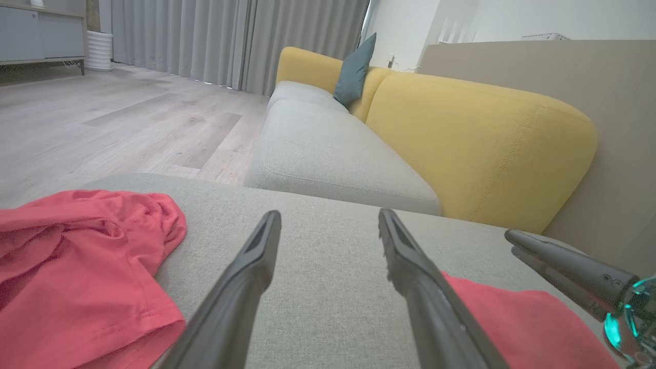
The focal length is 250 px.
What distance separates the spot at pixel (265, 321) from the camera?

224 millimeters

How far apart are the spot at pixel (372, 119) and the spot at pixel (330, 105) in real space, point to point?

313 millimeters

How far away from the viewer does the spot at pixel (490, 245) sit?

452 millimeters

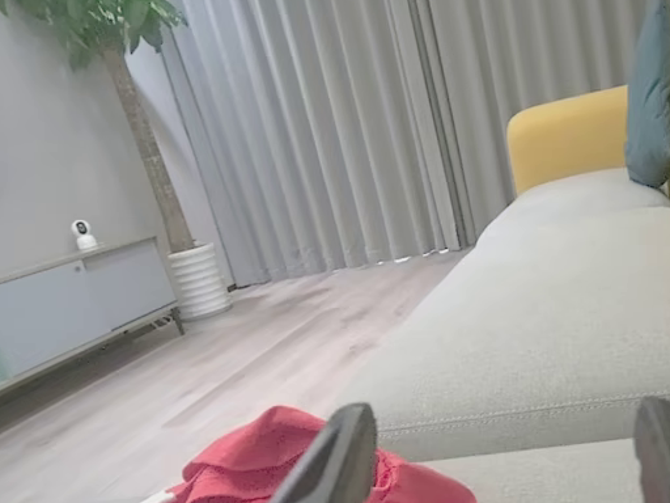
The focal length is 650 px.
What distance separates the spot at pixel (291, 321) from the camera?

3043 millimeters

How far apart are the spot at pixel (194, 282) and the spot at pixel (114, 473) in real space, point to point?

1966 millimeters

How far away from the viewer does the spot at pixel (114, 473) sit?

1766 millimeters

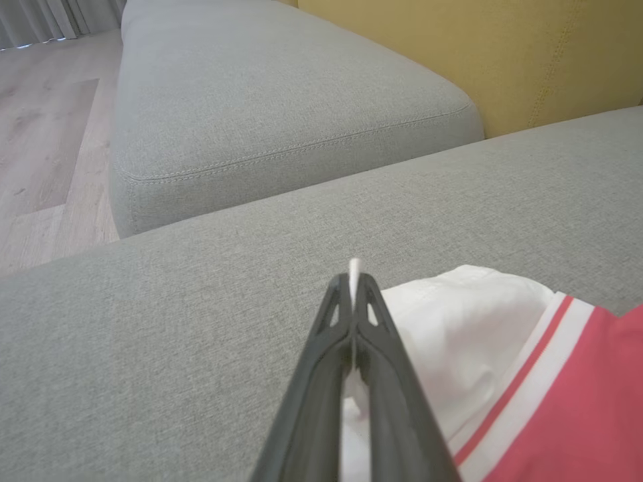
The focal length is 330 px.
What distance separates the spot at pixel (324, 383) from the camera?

66 millimeters

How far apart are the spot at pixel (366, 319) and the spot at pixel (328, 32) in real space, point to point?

847 millimeters

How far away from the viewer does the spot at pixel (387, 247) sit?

212 millimeters

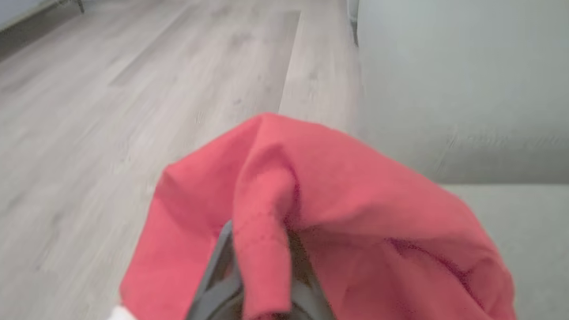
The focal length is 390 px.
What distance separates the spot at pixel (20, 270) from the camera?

776 millimeters

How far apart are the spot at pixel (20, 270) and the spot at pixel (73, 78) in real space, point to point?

1116 millimeters

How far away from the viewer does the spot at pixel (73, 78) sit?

1655 millimeters

